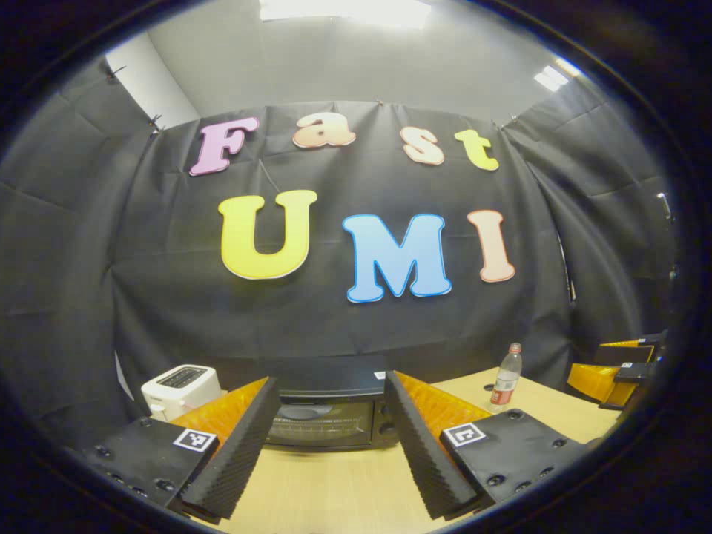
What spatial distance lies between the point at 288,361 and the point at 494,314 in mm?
744

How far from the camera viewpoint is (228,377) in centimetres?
61.6

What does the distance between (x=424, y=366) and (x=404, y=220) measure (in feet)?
1.885

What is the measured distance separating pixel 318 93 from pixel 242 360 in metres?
2.190

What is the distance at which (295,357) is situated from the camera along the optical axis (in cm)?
66.9

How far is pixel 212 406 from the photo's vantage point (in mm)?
84

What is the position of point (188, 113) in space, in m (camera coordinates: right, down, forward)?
(-1.505, -1.712, 1.352)

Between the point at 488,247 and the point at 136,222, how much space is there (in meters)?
1.415

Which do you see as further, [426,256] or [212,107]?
[212,107]

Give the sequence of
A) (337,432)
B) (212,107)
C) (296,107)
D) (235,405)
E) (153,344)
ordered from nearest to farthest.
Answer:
(235,405) < (337,432) < (153,344) < (296,107) < (212,107)

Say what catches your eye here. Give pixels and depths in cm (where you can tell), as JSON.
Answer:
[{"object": "wooden table", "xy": [324, 489]}, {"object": "white toaster", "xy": [181, 386], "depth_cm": 36.2}, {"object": "black electric oven", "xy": [324, 419], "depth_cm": 35.9}]

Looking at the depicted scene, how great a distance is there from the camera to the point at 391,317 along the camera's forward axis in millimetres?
736

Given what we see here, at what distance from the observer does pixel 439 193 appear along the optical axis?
861 millimetres

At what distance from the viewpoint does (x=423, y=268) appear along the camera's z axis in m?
0.781

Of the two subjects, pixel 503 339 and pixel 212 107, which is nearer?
pixel 503 339

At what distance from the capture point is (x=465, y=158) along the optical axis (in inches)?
36.74

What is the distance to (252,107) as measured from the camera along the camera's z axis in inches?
36.31

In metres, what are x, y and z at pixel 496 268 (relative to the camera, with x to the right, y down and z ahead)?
(0.548, 0.002, 0.805)
